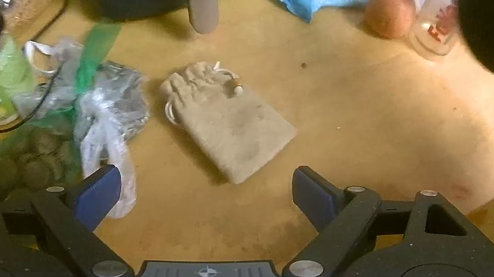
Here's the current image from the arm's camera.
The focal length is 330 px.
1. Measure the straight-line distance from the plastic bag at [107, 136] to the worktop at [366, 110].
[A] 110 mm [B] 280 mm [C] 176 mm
B
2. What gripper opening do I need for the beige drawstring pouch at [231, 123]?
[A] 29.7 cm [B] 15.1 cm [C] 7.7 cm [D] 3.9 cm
C
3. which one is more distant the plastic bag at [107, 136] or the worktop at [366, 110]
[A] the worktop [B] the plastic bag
A
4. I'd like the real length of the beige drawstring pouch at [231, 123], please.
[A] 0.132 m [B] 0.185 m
A
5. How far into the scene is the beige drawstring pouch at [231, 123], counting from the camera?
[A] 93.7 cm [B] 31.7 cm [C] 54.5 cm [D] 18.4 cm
B
